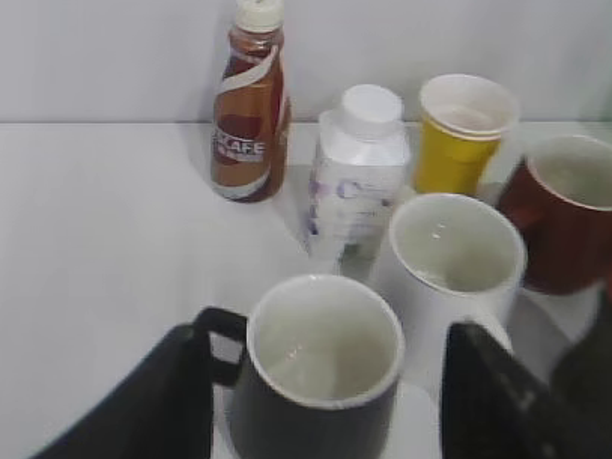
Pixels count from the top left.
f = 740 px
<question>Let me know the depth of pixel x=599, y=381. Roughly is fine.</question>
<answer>roughly 40 cm</answer>
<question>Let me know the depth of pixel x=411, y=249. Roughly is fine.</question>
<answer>roughly 47 cm</answer>
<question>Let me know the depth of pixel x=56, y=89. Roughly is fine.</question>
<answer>roughly 58 cm</answer>
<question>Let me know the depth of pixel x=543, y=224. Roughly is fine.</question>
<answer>roughly 49 cm</answer>
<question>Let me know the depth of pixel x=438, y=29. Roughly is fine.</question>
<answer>roughly 59 cm</answer>
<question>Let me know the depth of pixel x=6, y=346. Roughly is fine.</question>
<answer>roughly 45 cm</answer>
